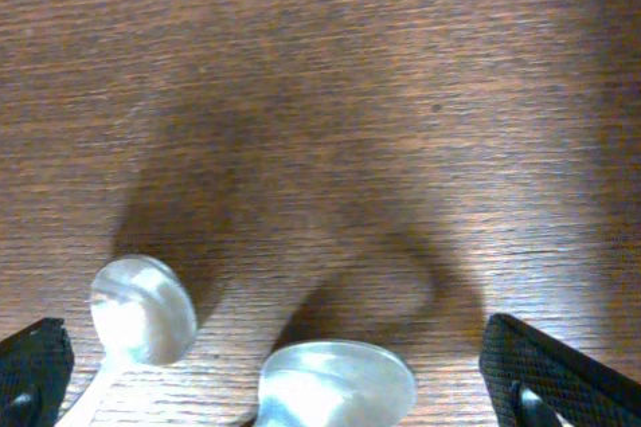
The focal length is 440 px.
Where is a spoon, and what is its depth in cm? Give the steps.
Location: (336, 382)
Opposite edges: (260, 383), (415, 383)
Size in the image = 415 − 260 = 155 px
Actual size ≈ 3.4 cm
Distance = focal length × actual size / size in the image = 440 × 3.4 / 155 = 9.7 cm
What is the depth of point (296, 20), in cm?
9.5
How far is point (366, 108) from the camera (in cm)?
9.6
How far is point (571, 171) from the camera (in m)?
0.093
